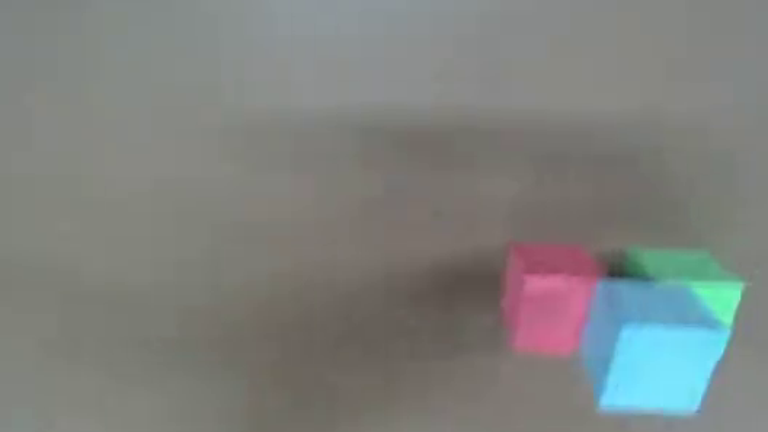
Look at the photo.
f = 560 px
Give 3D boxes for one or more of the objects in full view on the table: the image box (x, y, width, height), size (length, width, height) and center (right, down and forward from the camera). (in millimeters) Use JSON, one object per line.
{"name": "blue cube", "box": [582, 278, 148, 138], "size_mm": [66, 65, 119], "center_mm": [163, 69, 362]}
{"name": "red cube", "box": [502, 243, 103, 113], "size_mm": [64, 61, 60], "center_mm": [117, 57, 392]}

